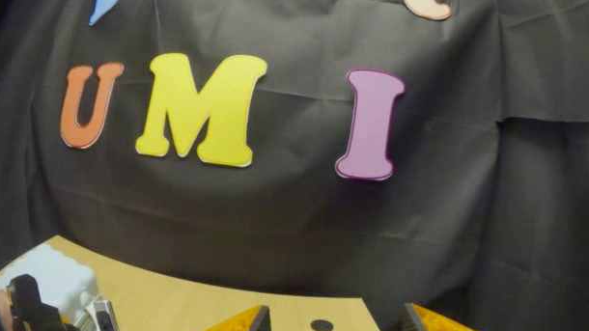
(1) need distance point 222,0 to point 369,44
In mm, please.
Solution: 438 mm
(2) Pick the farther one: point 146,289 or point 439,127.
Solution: Point 439,127
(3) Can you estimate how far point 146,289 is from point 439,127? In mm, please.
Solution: 911 mm
